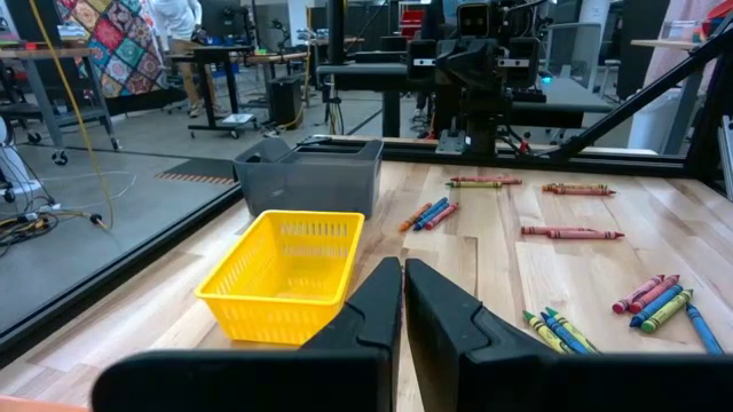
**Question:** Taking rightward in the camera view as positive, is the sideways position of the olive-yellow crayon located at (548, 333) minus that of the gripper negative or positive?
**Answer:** Positive.

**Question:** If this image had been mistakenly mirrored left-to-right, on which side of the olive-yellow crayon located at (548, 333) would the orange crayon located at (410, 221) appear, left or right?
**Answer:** Right.

